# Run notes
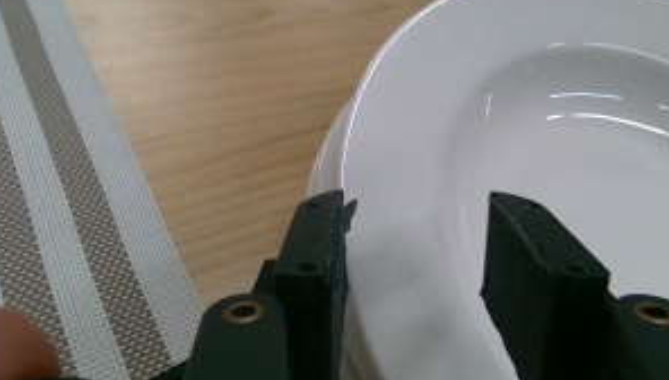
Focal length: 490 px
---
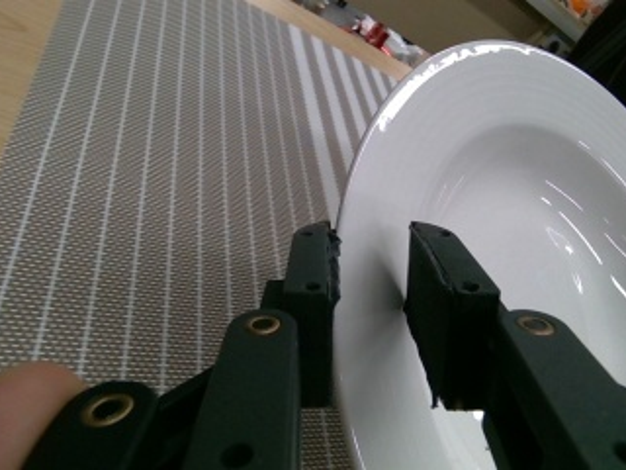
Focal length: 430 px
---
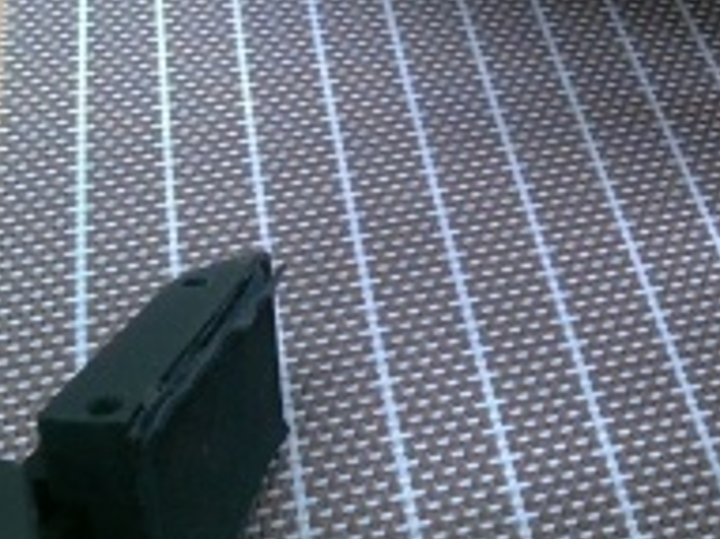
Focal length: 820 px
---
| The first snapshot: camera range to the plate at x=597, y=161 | 19 centimetres |
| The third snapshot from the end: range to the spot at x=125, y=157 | 19 centimetres |
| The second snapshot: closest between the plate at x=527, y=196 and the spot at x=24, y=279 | The spot at x=24, y=279 |
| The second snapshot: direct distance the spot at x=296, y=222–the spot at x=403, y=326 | 13 centimetres |
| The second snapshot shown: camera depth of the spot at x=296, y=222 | 23 centimetres |
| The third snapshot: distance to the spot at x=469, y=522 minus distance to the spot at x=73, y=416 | 3 centimetres |
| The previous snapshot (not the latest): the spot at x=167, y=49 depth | 26 centimetres |
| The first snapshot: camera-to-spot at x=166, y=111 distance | 21 centimetres |
